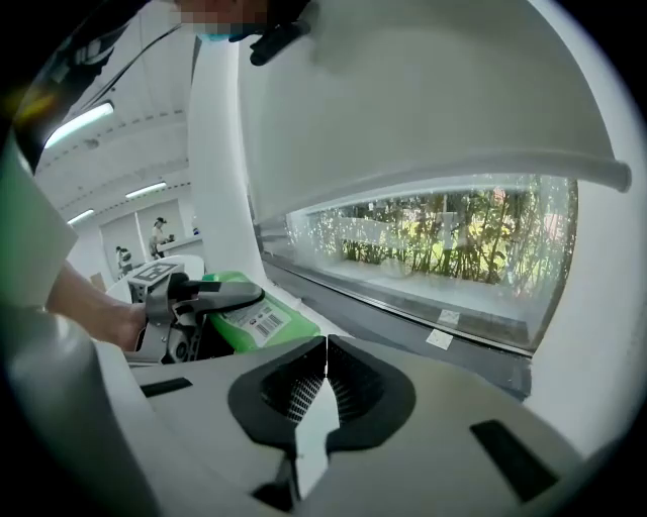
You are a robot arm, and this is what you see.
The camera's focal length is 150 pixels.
**Question:** What's the as-the-crow-flies distance from point column 237, row 251 to point column 451, row 219? Use m.
**Answer:** 0.723 meters

**Question:** Say which is nearer to the lens: point column 261, row 323 or point column 192, row 260.
**Answer:** Point column 261, row 323

**Question:** For point column 267, row 283 and point column 237, row 251, which is farther from the camera?
**Answer:** Point column 267, row 283

**Question:** Estimate how far from the lens point column 451, row 219 is. Use m.
**Answer:** 0.269 meters

